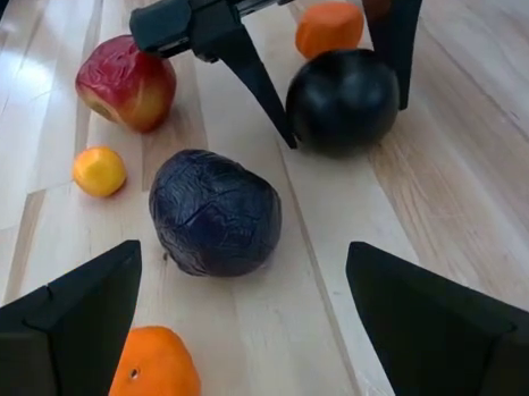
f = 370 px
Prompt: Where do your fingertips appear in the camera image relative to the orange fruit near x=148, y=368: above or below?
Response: Above

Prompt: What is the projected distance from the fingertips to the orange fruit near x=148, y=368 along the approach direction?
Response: 1.3 cm

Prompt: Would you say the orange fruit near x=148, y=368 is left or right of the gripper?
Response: Left

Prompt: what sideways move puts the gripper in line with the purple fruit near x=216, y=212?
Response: Left by 0.9 cm

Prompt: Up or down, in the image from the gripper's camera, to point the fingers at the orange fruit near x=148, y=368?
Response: Down

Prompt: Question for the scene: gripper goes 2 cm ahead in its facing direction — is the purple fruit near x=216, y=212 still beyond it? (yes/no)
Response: Yes

